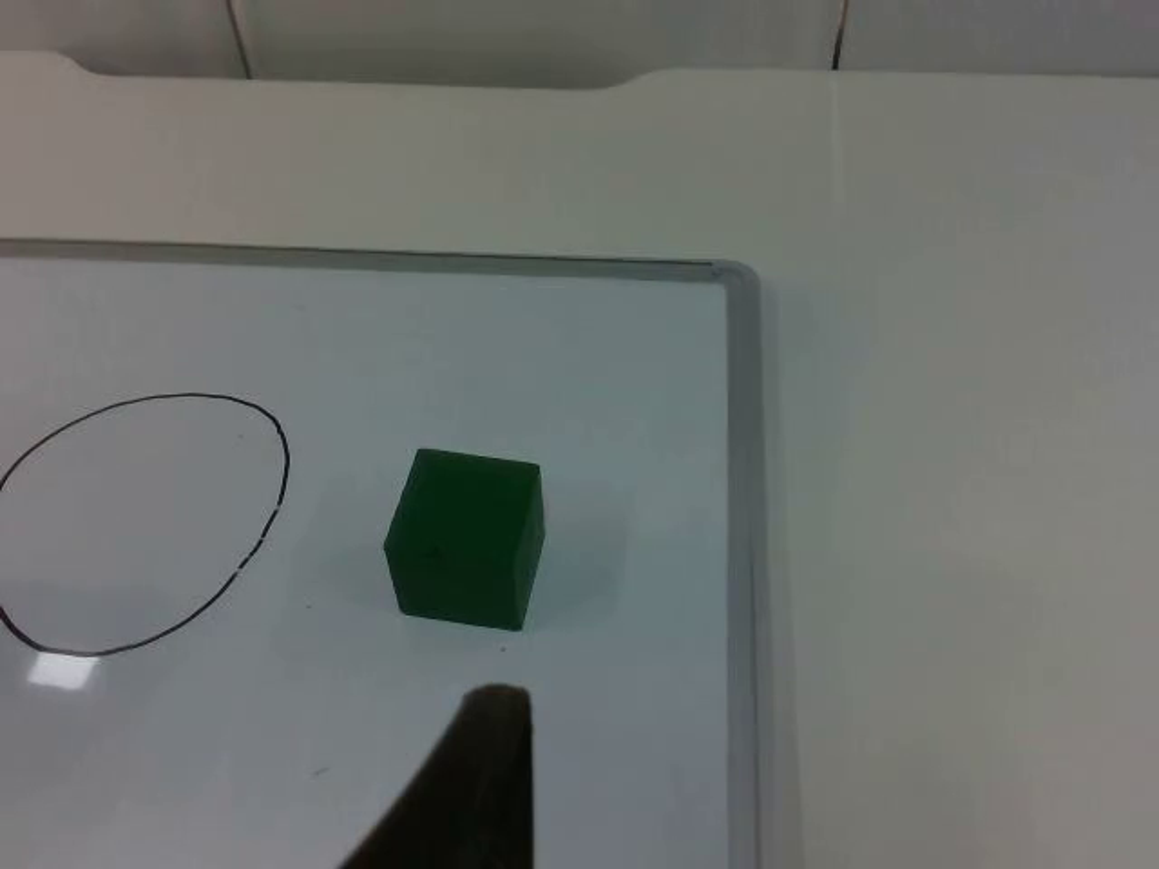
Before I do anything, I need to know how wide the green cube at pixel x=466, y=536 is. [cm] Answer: 6.2
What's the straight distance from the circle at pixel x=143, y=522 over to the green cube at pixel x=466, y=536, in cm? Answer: 16.3
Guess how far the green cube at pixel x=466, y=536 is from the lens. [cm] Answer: 39.9
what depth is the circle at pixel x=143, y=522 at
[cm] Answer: 47.4
